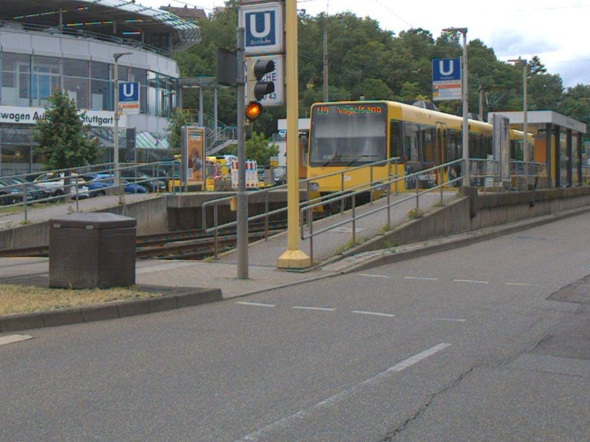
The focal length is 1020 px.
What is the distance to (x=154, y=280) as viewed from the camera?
13.5 m

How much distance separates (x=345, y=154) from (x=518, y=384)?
21.7m

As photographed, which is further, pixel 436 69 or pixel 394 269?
pixel 436 69

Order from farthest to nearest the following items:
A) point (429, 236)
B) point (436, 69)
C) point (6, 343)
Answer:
point (436, 69) > point (429, 236) > point (6, 343)

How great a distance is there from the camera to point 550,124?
128 feet

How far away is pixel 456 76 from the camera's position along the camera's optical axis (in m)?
26.4

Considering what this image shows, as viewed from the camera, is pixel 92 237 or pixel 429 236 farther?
pixel 429 236

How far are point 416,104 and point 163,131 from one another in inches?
1855

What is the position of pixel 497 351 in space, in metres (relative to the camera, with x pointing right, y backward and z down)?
(1.73, -9.02, 1.07)

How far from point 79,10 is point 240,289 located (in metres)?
62.0

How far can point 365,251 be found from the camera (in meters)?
18.0

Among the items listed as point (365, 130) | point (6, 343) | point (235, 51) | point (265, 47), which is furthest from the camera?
point (365, 130)

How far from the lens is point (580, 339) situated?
989 centimetres

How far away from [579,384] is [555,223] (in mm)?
26382

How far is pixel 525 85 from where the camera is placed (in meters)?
34.5

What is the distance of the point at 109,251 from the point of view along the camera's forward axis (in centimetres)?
1170

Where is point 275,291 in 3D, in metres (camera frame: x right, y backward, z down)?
(-0.25, -13.02, 0.84)

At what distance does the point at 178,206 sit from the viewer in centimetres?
2931

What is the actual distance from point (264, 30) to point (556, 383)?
9288mm

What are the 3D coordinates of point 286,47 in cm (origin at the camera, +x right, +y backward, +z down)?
(-13, -1564, -254)

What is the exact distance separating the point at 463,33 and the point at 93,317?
59.9 ft

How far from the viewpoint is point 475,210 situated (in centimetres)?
2630

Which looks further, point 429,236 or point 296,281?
point 429,236
